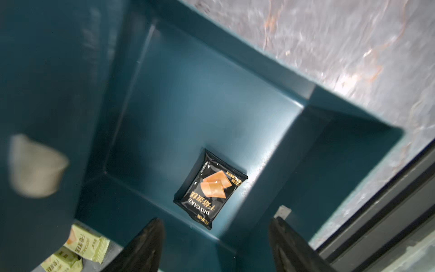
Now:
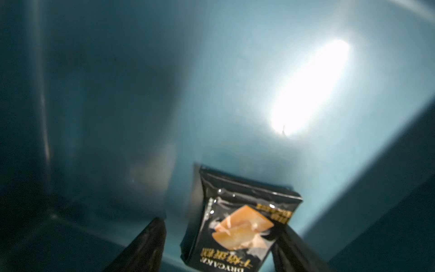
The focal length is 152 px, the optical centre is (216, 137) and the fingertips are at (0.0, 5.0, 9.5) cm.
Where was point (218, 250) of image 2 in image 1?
[200, 195]
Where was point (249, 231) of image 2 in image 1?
[219, 186]
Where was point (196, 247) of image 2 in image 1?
[187, 192]
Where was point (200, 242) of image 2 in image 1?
[191, 189]
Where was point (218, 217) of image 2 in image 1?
[206, 175]
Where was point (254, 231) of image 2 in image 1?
[221, 187]
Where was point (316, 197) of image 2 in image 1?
[251, 178]
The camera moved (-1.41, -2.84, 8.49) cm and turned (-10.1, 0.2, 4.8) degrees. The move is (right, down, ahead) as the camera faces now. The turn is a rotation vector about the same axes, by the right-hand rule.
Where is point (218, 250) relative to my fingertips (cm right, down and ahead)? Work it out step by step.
Same point in image 1: (200, 195)
Lens distortion: small
With the camera's turn undone = (200, 195) rotated by (10.1, -0.2, -4.8) degrees = (204, 167)
Shift in y = 167 - 250 = -83 px
Pixels from centre = 167 - 137 = 30 px
Depth = (focal length * move down - pixels from centre * move ahead) / shift = (152 * (-2.84) - 30 * 8.49) / (-83) = (-431.68 - 254.7) / (-83) = -686.38 / (-83) = 8.3 cm
Right of the camera: about 0.2 cm
Down from the camera: about 5.8 cm
Offset = (right, down, depth) - fingertips = (0.2, 5.8, 8.3) - (0.0, 5.0, 9.5) = (0.2, 0.8, -1.2) cm
Between the fingers? yes
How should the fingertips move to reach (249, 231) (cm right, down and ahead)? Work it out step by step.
Same point in image 1: (219, 186)
Lens distortion: small
With the camera's turn undone = (219, 186) rotated by (10.1, -0.2, -4.8) degrees = (221, 157)
Shift in y = 157 - 231 = -74 px
Pixels from centre = 157 - 137 = 20 px
Depth = (focal length * move down - pixels from centre * move ahead) / shift = (152 * (-2.84) - 20 * 8.49) / (-74) = (-431.68 - 169.8) / (-74) = -601.48 / (-74) = 8.1 cm
Right of the camera: about 1.8 cm
Down from the camera: about 4.7 cm
Offset = (right, down, depth) - fingertips = (1.8, 4.7, 8.1) - (0.0, 5.0, 9.5) = (1.8, -0.3, -1.4) cm
Between the fingers? yes
